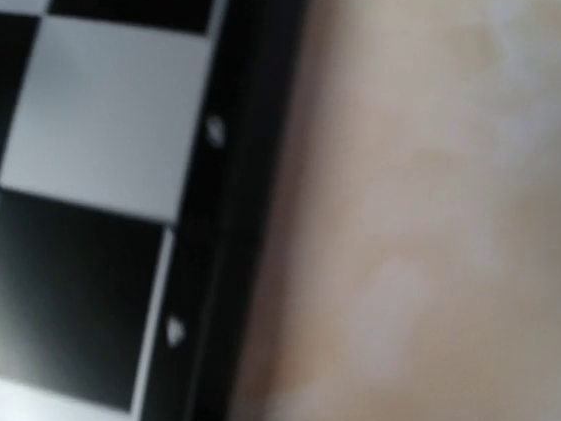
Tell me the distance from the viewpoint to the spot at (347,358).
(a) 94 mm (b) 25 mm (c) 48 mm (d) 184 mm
(a) 94 mm
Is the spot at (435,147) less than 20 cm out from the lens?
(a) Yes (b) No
(a) Yes
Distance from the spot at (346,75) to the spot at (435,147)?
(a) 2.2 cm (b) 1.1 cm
(a) 2.2 cm
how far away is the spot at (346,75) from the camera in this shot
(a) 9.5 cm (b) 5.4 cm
(a) 9.5 cm
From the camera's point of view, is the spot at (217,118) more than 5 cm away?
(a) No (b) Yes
(b) Yes
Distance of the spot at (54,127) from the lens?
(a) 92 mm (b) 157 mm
(a) 92 mm
